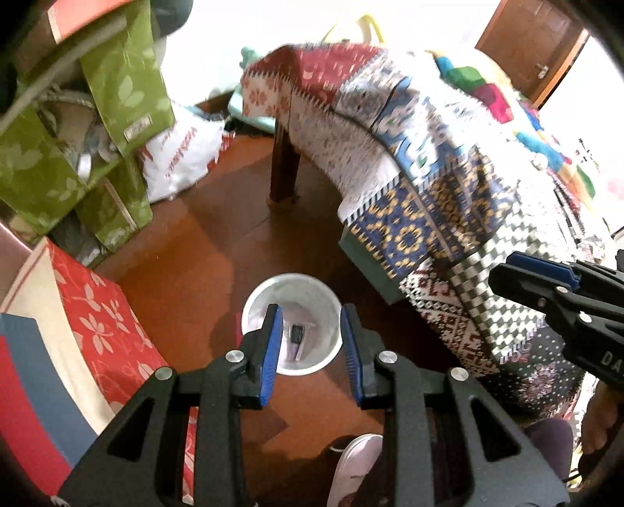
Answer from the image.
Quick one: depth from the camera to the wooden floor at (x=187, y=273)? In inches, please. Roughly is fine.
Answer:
roughly 23 in
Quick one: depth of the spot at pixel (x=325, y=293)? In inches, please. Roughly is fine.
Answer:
roughly 17 in
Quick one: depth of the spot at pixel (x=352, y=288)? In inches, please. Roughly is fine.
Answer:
roughly 26 in
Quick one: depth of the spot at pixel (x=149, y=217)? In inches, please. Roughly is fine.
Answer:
roughly 24 in
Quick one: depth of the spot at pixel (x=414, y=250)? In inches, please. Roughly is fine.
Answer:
roughly 13 in
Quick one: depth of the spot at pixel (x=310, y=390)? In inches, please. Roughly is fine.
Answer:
roughly 21 in
